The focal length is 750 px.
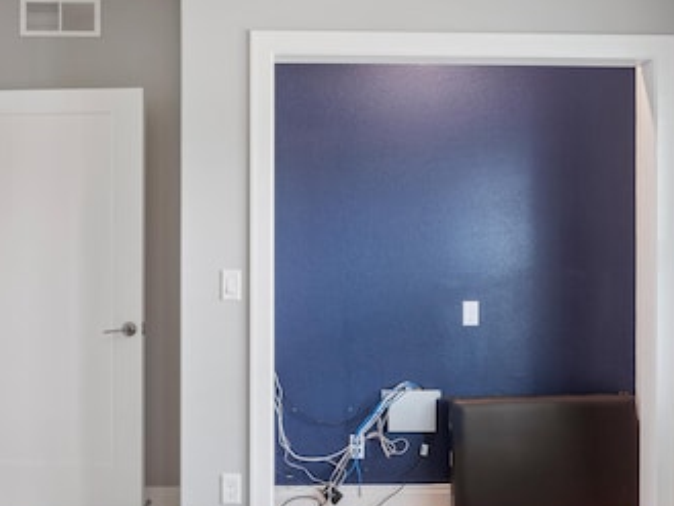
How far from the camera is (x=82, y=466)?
11.3 ft

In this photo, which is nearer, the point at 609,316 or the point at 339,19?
the point at 339,19

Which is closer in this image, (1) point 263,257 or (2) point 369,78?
(1) point 263,257

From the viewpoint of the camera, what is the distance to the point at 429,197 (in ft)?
12.5

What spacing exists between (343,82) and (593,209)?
4.70 feet

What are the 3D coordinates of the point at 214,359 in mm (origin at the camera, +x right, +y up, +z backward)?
(-474, -414, -2915)

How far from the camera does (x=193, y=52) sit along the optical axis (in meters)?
2.96

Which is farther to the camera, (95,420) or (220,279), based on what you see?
(95,420)

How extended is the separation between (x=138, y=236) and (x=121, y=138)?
452 mm

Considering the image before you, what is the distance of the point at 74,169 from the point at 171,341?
36.2 inches

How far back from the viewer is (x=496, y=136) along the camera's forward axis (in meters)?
3.85

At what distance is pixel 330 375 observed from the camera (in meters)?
3.79

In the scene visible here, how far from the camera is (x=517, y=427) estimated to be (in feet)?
11.4

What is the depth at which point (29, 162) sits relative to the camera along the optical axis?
3.52 metres

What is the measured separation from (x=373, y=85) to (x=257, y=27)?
3.30 ft

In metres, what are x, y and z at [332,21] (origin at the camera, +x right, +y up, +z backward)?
(-0.01, 0.90, -2.98)

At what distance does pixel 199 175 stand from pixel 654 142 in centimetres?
180

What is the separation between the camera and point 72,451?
3445 millimetres

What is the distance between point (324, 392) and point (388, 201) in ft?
3.33

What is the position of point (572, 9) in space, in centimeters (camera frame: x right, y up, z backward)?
(94, 97, -301)

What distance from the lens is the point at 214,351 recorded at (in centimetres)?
292
